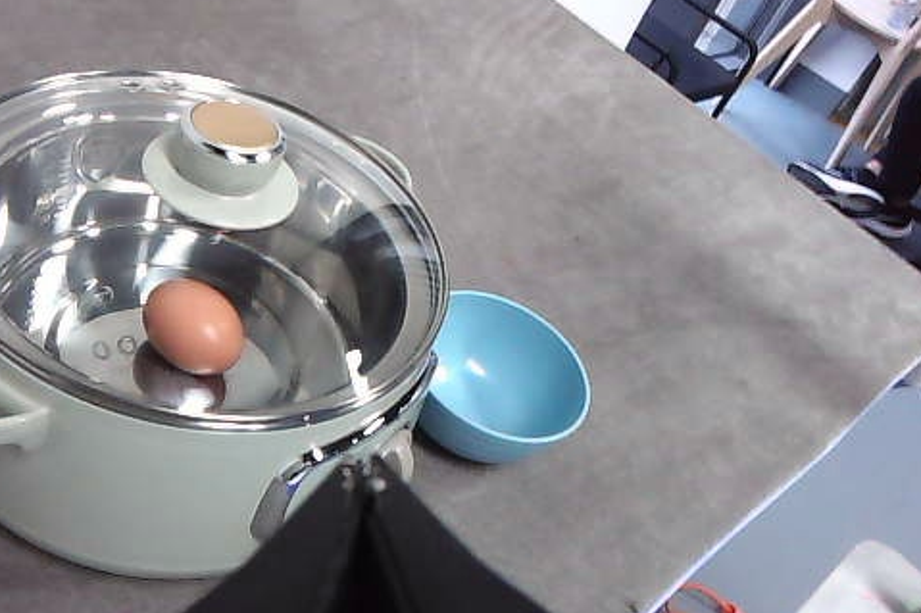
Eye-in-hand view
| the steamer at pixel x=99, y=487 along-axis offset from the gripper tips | 19.9 centimeters. |
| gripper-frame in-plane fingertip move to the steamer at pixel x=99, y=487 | Left by 10.7 centimeters and down by 11.9 centimeters. |
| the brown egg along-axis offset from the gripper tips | 29.6 centimeters. |
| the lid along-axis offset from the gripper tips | 34.7 centimeters. |
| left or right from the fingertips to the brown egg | Left. |
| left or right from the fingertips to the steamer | Left. |
